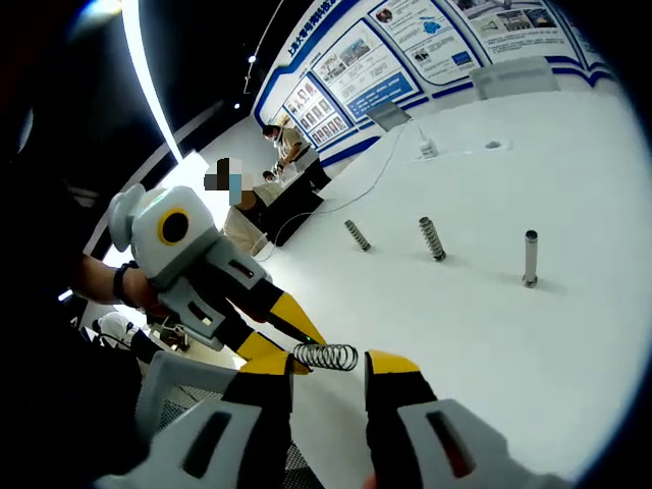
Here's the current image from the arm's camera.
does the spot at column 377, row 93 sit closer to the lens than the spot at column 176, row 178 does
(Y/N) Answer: Y
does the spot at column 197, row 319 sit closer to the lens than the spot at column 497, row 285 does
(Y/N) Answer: Y
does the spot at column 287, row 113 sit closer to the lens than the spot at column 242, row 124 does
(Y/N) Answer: Y
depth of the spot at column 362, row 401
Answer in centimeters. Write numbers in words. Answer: sixteen centimetres
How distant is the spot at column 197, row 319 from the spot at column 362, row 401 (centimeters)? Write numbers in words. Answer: sixteen centimetres
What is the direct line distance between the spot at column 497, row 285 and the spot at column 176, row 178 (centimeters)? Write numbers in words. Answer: four hundred ninety-three centimetres
